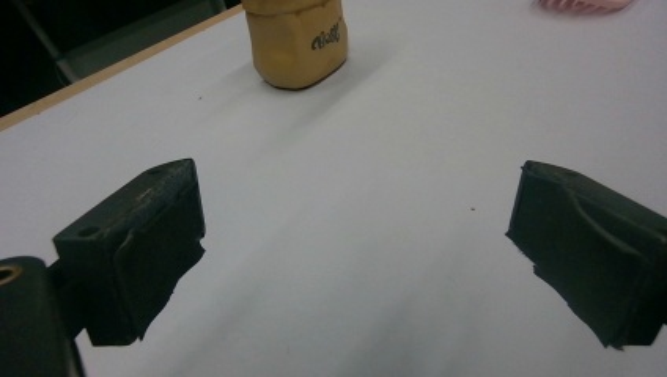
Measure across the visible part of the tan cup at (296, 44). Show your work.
Physical size ≈ 7.8 cm
Edge pixels: (252, 44), (346, 44)
Size in the image = 346 - 252 = 94 px
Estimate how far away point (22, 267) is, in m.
0.062
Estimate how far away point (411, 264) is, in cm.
15.7
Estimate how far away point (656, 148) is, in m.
0.184
